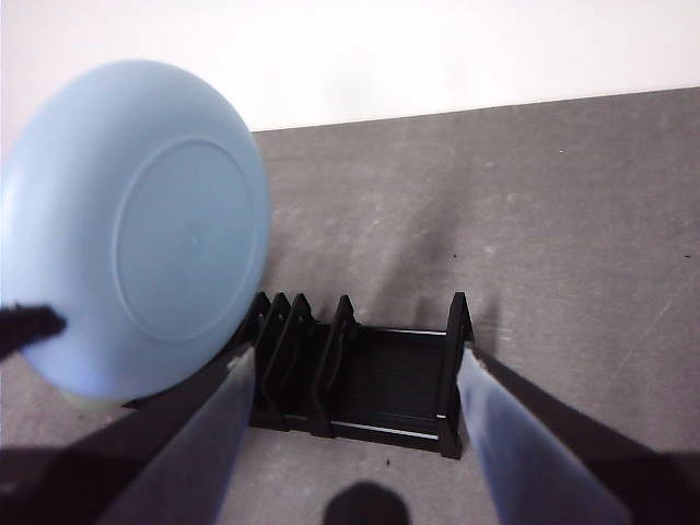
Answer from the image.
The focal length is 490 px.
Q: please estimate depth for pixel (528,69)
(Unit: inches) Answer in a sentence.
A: The distance from the camera to pixel (528,69) is 27.0 inches.
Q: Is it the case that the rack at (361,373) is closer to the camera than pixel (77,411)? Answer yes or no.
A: Yes
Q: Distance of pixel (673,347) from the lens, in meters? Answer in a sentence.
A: The range from the camera to pixel (673,347) is 0.429 meters.
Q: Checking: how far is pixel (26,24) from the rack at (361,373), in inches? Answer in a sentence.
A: distance from pixel (26,24) to the rack at (361,373) is roughly 33.4 inches
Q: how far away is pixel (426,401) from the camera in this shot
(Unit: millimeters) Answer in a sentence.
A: Pixel (426,401) appears at a camera distance of 456 millimeters.
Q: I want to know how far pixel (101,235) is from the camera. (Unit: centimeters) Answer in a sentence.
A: The distance from the camera to pixel (101,235) is 25.0 centimeters.
